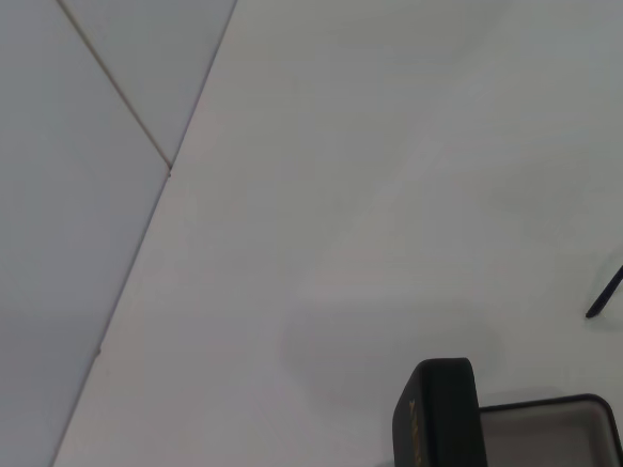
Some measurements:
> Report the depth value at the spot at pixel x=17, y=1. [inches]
Estimated at 12.7 in.
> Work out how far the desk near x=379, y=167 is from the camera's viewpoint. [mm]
That's 405 mm.
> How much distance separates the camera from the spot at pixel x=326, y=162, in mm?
422 mm from the camera.
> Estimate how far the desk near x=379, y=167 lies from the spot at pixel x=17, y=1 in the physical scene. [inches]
Best guess: 8.5 in.
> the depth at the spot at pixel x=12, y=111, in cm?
It's roughly 32.1 cm from the lens.
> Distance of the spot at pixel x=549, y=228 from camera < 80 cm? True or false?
True.
